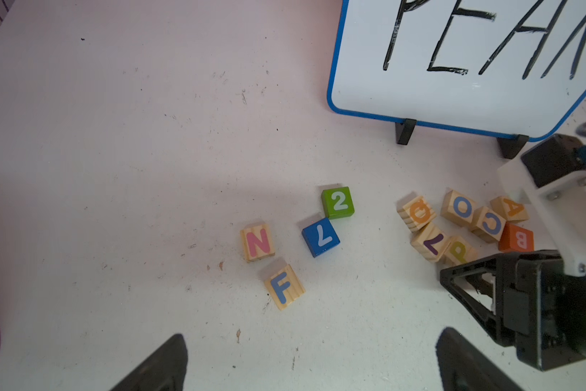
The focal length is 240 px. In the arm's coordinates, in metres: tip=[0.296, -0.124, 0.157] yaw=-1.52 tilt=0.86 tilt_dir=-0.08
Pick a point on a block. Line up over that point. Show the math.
Block: at (321, 238)
Where the gripper would land: (278, 329)
Offset right in the image ≈ 0.040 m
Offset up in the image ≈ 0.079 m
Image right, in the arm's axes = (cos(yaw), sin(yaw)) = (cos(-1.52), sin(-1.52)) = (0.051, -0.999)
Image up, in the arm's axes = (-sin(yaw), cos(yaw)) = (0.999, 0.051)
Move = offset right · image right + offset up · image up = 0.040 · (0.051, -0.999) + 0.079 · (0.999, 0.051) = (0.081, -0.036) m
Target = tip + move = (0.296, -0.124) + (0.081, -0.036) = (0.377, -0.160) m
Distance to move = √(0.081² + (-0.036)²) = 0.089 m
Lined up to begin with (within 0.02 m)? 0.089 ≥ 0.02, so no
